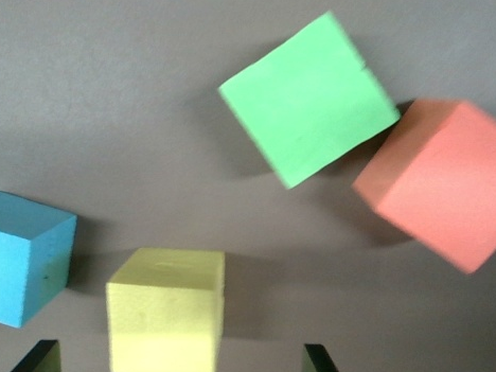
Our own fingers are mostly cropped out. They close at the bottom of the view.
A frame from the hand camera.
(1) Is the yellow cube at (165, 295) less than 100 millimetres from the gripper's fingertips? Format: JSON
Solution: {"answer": true}
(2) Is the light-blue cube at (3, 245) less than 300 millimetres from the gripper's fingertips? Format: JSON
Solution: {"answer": true}
